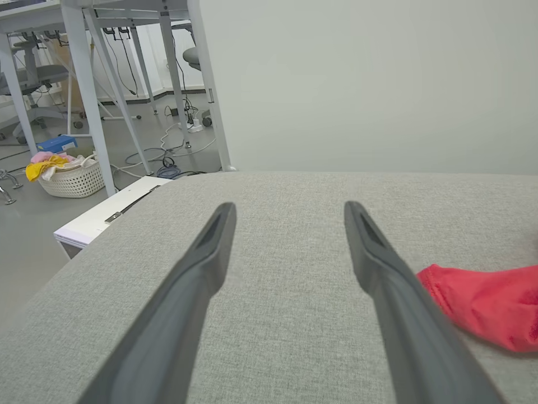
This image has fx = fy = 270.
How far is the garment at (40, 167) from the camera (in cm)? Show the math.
True size ≈ 16.5 cm
Edges: (26, 175), (62, 157)
Apparent size = sqrt((62 - 26)^2 + (175 - 157)^2) = 40 px
Distance = focal length * true size / apparent size = 270 * 16.5 / 40 = 111.4 cm
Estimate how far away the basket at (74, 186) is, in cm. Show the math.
True size ≈ 12.6 cm
Edges: (67, 170), (79, 197)
Apparent size = sqrt((79 - 67)^2 + (197 - 170)^2) = 30 px
Distance = focal length * true size / apparent size = 270 * 12.6 / 30 = 113.4 cm
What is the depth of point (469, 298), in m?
0.20
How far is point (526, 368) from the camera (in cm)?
17.1
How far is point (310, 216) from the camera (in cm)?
33.2
